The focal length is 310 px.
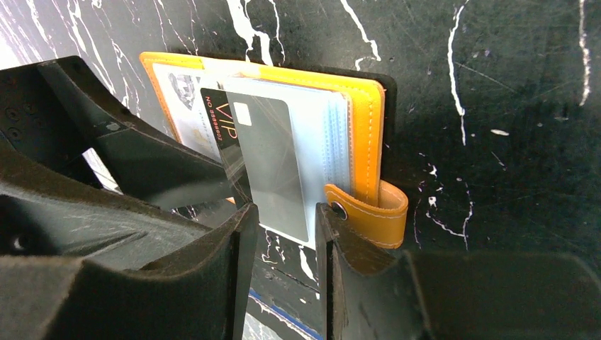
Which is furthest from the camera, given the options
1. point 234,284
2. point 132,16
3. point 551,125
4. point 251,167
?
point 132,16

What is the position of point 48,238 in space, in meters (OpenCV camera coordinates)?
(-0.110, 0.028, 0.133)

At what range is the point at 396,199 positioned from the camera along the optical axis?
119 millimetres

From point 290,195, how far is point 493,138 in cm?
9.3

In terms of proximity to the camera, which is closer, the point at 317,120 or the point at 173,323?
the point at 173,323

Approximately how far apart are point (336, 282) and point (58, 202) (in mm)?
113

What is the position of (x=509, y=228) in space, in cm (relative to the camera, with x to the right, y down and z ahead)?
(7.0, 1.9, 10.2)

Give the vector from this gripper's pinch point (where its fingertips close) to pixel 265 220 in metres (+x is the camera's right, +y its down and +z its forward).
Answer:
(-0.013, 0.011, 0.034)

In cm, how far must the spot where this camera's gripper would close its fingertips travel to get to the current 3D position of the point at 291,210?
1.3

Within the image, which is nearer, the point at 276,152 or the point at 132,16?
the point at 276,152

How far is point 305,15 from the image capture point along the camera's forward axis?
111mm

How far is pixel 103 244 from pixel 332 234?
10.5 centimetres

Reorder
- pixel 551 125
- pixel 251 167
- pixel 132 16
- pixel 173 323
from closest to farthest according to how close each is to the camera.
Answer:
1. pixel 173 323
2. pixel 551 125
3. pixel 251 167
4. pixel 132 16

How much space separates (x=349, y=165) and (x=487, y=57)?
60mm

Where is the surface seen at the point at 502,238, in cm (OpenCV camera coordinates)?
(7.0, 2.3, 10.5)

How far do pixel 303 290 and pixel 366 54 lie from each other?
0.188 metres

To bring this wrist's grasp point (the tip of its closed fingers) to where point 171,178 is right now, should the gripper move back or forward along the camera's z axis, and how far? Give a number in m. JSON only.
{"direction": "forward", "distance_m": 0.034}

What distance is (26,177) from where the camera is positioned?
0.116 meters

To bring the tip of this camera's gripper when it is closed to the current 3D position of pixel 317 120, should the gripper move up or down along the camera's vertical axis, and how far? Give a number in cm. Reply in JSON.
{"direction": "up", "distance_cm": 3.8}

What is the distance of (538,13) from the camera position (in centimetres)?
7.1

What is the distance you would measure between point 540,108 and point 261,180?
120mm

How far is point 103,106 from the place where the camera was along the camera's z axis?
16.6 centimetres

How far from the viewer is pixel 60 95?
165 mm

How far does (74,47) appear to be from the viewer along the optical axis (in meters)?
0.284

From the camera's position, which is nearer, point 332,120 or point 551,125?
point 551,125

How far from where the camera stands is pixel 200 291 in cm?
6.7

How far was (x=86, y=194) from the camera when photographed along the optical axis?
0.125 m
